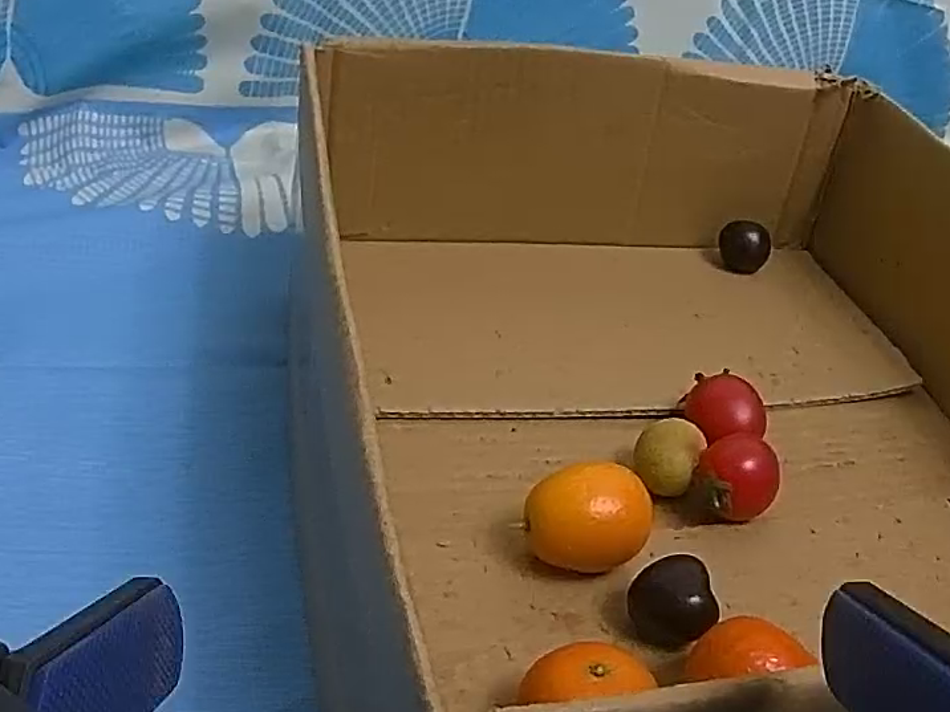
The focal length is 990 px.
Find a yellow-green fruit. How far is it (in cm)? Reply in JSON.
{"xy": [672, 444], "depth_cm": 36.1}
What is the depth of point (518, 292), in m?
0.47
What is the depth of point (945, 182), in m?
0.43
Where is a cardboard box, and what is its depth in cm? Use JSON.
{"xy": [510, 288], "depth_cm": 46.6}
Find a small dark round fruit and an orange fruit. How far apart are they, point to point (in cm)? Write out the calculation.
Small dark round fruit: at (672, 605), depth ≈ 29.4 cm
Orange fruit: at (591, 516), depth ≈ 31.3 cm
Difference across the image ≈ 3.4 cm
Depth difference = 31.3 - 29.4 = 1.9 cm
Straight-line distance = sqrt(difference across the image^2 + depth difference^2) = sqrt(3.4^2 + 1.9^2) = 3.9 cm
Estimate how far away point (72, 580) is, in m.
0.32
